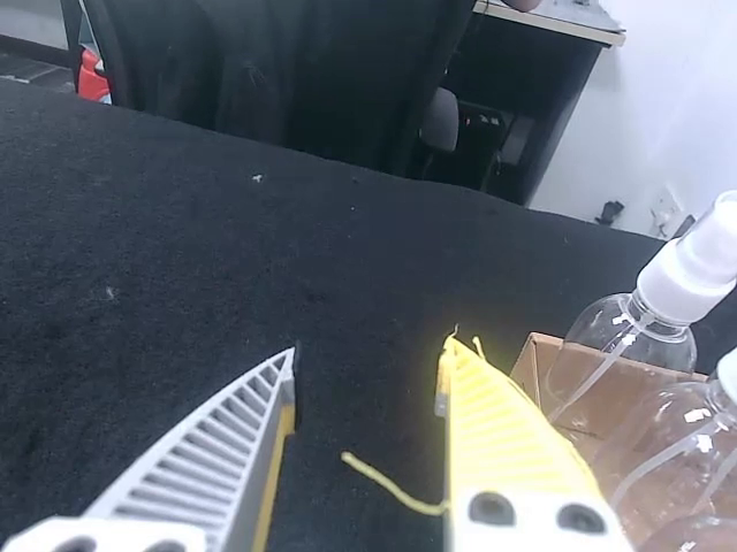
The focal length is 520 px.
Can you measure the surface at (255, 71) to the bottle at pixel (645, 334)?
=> about 22.9 in
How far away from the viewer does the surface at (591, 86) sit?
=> about 65.0 in
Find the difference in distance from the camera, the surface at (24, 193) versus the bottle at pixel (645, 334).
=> about 9.8 in
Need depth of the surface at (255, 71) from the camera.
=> about 25.4 in
